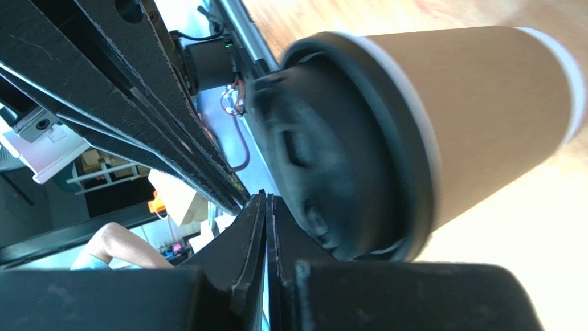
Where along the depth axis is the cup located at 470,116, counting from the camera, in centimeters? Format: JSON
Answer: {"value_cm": 11.6}
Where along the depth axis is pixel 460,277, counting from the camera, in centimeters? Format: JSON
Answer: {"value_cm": 3.5}
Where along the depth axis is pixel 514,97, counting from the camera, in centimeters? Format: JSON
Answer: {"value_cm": 12.8}
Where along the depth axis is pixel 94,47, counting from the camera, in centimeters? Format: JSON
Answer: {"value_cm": 11.0}
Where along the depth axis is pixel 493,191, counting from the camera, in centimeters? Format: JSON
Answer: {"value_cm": 13.4}
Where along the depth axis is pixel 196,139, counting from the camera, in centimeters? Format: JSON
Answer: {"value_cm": 12.7}
